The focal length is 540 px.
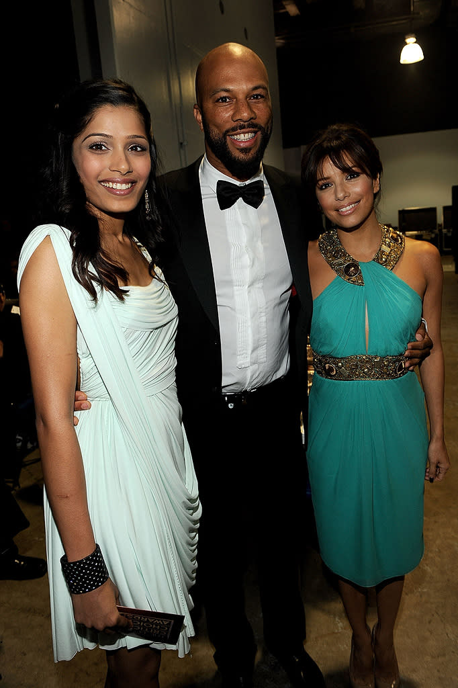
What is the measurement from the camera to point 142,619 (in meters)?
1.22

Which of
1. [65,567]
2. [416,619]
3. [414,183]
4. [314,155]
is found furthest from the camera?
[414,183]

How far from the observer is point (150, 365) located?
1369 millimetres

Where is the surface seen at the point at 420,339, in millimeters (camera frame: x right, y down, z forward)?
(633, -14, 1789)

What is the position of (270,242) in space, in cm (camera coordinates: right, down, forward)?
(15, -36, 192)

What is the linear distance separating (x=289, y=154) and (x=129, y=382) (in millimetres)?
14768

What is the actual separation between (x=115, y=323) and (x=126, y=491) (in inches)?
16.1

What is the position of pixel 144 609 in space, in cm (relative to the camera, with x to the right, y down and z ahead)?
(-21, 66, 134)

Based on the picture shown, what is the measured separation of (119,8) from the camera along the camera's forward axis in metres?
3.20

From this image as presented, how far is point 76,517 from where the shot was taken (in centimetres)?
120

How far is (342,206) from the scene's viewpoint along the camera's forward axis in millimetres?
1745

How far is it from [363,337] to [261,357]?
0.36 m

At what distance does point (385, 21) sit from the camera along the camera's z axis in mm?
10688

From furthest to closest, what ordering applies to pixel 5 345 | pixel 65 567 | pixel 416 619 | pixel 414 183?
pixel 414 183
pixel 5 345
pixel 416 619
pixel 65 567

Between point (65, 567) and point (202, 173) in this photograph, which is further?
point (202, 173)

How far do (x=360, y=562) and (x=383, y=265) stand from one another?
988 mm

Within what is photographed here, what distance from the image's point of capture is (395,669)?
189cm

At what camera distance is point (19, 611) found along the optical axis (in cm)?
248

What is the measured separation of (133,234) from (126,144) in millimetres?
292

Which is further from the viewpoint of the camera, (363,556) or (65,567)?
(363,556)

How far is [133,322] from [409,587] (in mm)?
1919

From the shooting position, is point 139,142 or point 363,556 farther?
point 363,556

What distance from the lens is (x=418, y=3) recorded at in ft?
33.8
